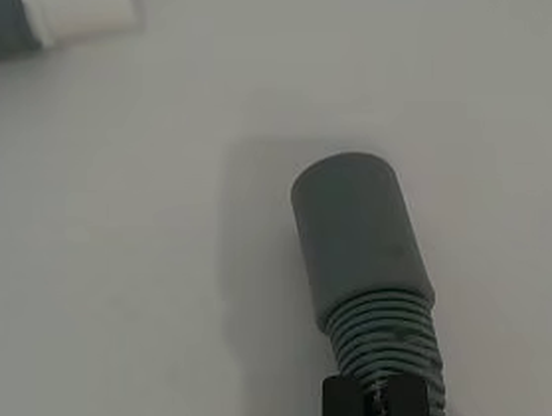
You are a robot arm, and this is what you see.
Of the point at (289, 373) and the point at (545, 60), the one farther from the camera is the point at (545, 60).
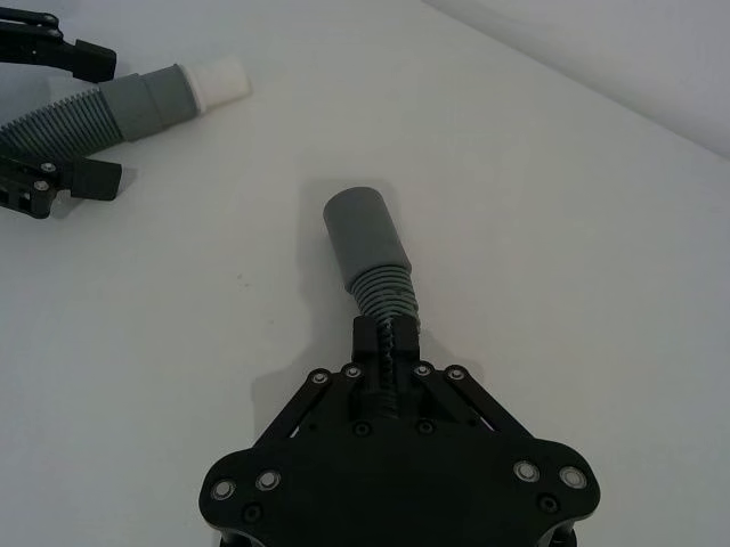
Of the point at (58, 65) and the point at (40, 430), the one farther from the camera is the point at (58, 65).
